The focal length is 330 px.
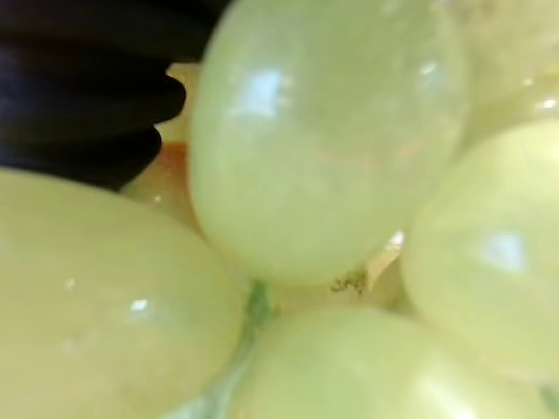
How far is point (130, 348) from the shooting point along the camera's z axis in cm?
7.2

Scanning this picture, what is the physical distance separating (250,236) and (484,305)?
61mm

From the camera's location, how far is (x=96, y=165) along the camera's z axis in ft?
0.231

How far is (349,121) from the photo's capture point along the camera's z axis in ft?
0.251

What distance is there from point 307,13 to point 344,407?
86 mm

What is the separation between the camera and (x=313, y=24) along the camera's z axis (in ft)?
0.232

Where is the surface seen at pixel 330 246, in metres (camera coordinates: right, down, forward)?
(0.013, 0.010, 0.086)

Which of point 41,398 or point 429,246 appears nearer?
point 41,398

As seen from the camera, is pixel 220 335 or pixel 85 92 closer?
pixel 85 92

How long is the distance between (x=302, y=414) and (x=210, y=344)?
0.028m

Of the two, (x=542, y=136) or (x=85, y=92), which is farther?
(x=542, y=136)

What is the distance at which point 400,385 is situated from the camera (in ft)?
0.253

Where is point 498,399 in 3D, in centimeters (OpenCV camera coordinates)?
(5.3, 4.6, 8.0)

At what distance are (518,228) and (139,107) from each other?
0.297ft

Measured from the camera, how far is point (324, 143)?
7.7cm

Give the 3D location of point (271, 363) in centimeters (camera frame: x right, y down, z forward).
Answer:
(-0.2, 4.1, 8.7)

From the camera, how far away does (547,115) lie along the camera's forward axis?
9.2 centimetres

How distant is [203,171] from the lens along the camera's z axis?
0.269 ft

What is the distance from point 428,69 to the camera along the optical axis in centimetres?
7.9

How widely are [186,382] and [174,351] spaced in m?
0.011
